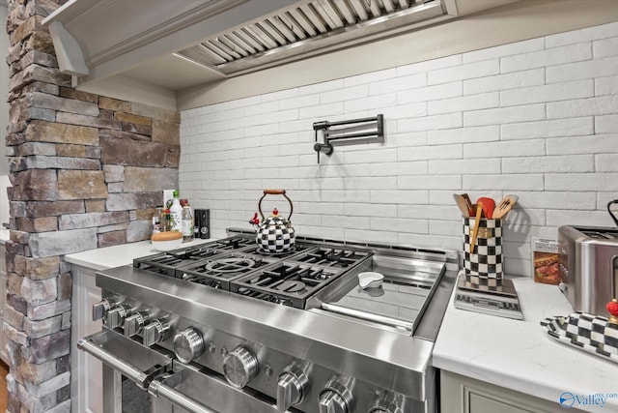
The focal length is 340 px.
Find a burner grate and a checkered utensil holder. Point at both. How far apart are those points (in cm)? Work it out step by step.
Burner grate: pixel (285, 282), depth ≈ 91.5 cm
Checkered utensil holder: pixel (483, 251), depth ≈ 95.6 cm
Offset in the image plane ≈ 56.2 cm
Depth offset = 95.6 − 91.5 = 4.1 cm
Total distance = √(offset in the image plane² + depth offset²) = √(56.2² + 4.1²) = 56.3 cm
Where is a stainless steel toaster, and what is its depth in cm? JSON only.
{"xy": [588, 267], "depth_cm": 73.7}
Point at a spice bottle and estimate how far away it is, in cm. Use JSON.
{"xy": [176, 214], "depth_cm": 163.0}
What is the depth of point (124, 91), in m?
1.584
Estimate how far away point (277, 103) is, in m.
1.493
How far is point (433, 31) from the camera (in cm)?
114.9
